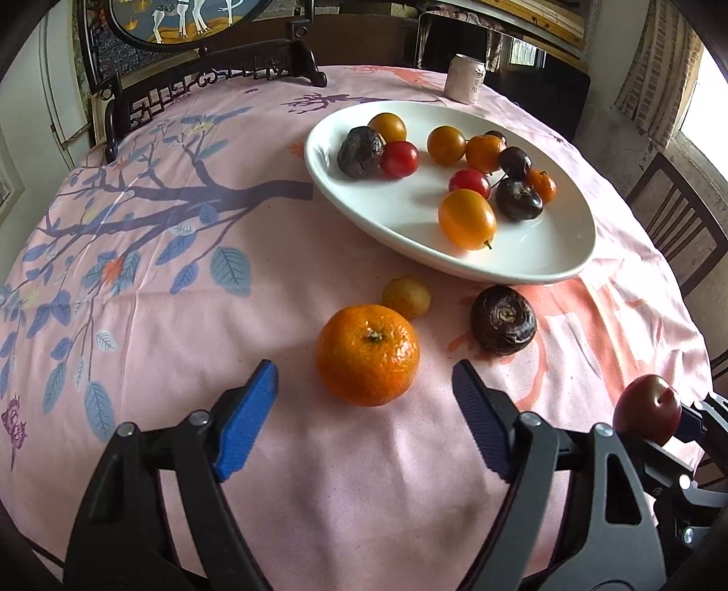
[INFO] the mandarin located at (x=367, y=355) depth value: 11 centimetres
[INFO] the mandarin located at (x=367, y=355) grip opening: 4 centimetres
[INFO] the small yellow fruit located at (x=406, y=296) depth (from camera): 14 centimetres
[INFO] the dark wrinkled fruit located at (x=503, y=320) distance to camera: 14 centimetres
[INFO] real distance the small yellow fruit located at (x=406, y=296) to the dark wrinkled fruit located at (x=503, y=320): 5 centimetres
